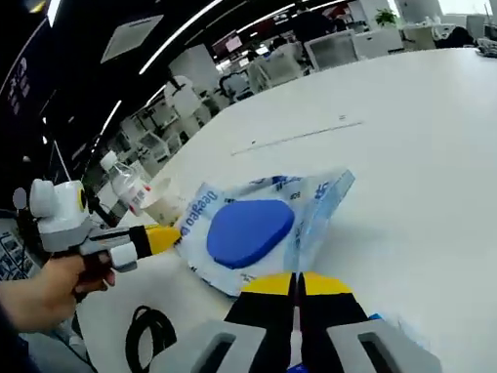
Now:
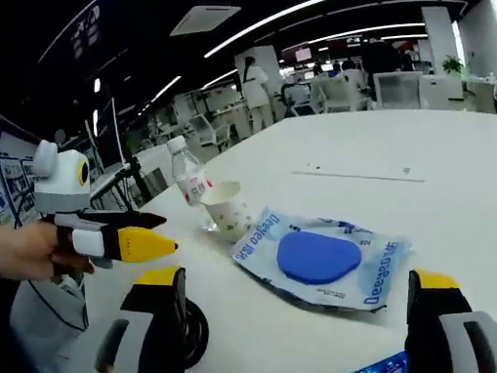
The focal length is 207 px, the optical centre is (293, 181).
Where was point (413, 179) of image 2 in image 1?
[350, 123]
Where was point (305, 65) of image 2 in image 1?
[239, 54]
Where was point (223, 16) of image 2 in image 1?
[147, 28]
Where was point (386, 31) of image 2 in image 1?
[313, 2]
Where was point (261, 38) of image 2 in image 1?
[190, 39]
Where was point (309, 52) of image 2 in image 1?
[238, 40]
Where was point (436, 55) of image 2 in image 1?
[369, 13]
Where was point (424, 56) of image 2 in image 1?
[356, 16]
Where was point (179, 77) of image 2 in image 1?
[120, 102]
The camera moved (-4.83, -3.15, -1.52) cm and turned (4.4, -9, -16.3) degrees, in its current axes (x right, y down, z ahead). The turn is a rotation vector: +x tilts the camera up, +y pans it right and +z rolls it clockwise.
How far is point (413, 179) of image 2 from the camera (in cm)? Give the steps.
In image 1: (350, 123)
Lens distortion: too large to triangulate
Depth by eye ~ 33.5 cm
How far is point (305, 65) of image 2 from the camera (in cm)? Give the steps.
In image 1: (239, 54)
Lens distortion: too large to triangulate
Depth by eye ~ 338.7 cm
